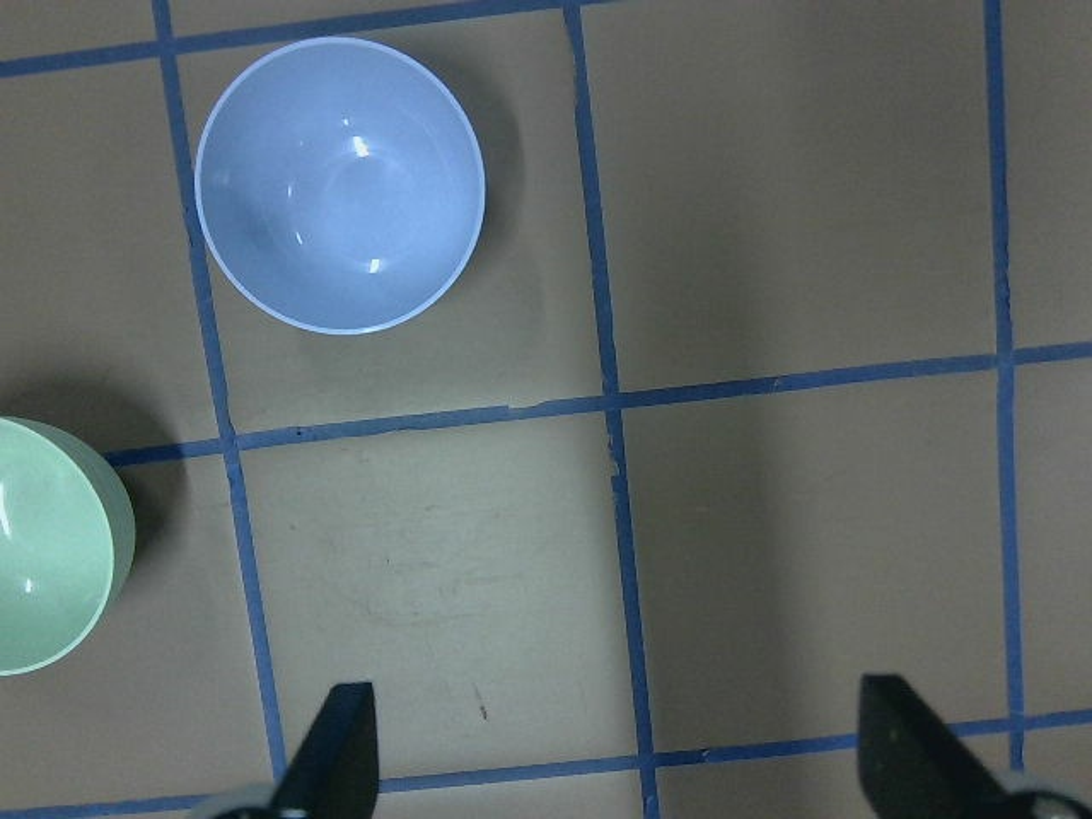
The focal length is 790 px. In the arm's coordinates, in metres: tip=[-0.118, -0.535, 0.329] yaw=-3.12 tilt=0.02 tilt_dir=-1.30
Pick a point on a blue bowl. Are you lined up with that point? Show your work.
Blue bowl: pixel (338, 171)
Where the gripper would land: (577, 454)
Gap right in the image ≈ -0.136 m
Gap up in the image ≈ 0.173 m
Image right, in the arm's axes = (cos(yaw), sin(yaw)) = (cos(-3.12), sin(-3.12)) = (-1.000, -0.022)
Image up, in the arm's axes = (-sin(yaw), cos(yaw)) = (0.022, -1.000)
Move = gap right · image right + gap up · image up = -0.136 · (-1.000, -0.022) + 0.173 · (0.022, -1.000) = (0.140, -0.170) m
Target = tip + move = (-0.118, -0.535) + (0.140, -0.170) = (0.022, -0.705) m
Length of the move = √(0.140² + (-0.170)²) = 0.220 m
Lined up (within 0.02 m)? 0.220 ≥ 0.02, so no
